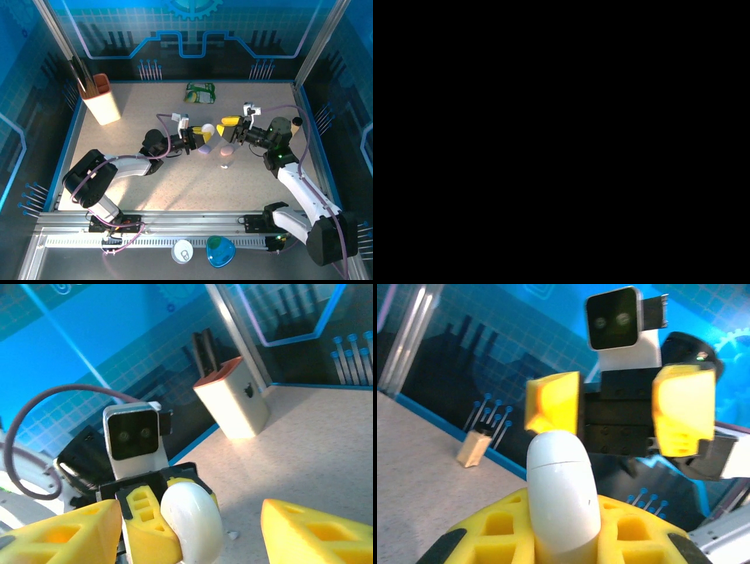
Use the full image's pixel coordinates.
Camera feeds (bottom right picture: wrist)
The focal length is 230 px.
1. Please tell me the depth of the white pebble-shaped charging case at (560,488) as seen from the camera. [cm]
It's 6.0 cm away.
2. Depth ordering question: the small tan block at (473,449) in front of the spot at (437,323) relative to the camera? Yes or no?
yes
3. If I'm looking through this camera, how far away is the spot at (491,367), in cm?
64.8 cm, roughly.
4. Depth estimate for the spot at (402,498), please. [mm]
Maybe 366 mm.
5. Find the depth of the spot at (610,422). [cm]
Around 18.4 cm.
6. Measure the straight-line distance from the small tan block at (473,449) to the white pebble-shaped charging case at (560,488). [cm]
Looks like 49.6 cm.
